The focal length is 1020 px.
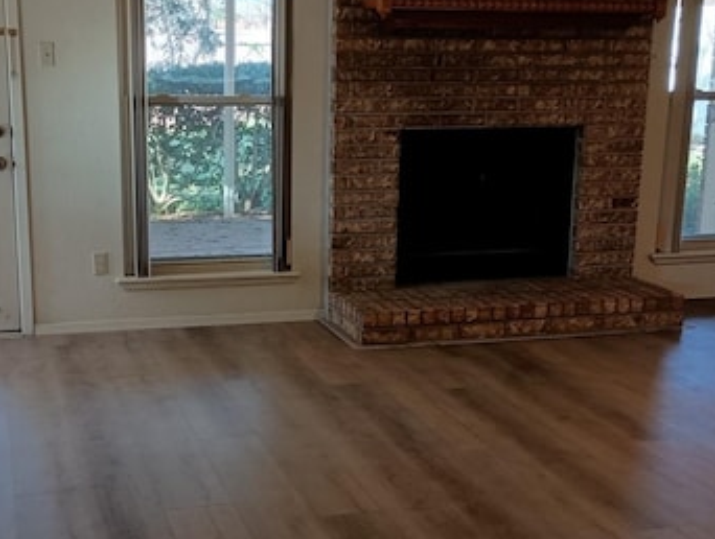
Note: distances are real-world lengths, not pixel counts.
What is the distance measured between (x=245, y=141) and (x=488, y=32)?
1.39m

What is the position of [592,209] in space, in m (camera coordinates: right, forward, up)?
(1.31, 5.86, 0.33)

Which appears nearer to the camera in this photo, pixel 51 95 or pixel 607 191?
pixel 51 95

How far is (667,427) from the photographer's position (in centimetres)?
402

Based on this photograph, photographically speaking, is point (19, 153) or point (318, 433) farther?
point (19, 153)

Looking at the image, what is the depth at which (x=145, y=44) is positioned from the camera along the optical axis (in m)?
5.13

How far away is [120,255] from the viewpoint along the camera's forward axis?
5.23m

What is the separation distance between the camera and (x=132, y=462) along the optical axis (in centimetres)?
349

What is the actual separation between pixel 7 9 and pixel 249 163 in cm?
143

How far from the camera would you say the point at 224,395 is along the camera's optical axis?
4.24 meters

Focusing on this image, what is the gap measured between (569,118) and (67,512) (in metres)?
3.70

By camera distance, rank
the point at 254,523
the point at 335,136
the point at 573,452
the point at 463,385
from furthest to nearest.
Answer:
the point at 335,136, the point at 463,385, the point at 573,452, the point at 254,523

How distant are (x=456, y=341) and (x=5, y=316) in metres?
2.29

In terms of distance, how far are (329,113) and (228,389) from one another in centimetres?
174

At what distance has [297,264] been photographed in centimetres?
553

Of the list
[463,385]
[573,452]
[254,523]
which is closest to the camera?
[254,523]

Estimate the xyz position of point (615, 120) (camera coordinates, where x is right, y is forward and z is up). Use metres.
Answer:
(1.43, 5.82, 0.83)

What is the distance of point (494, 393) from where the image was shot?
14.3ft

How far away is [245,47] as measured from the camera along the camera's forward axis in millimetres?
5336

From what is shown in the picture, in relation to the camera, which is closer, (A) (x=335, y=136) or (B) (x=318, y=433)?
(B) (x=318, y=433)

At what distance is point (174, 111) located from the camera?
5284 mm

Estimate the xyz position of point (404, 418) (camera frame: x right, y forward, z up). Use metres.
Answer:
(0.18, 4.03, -0.59)

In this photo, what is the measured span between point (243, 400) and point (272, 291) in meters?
1.39
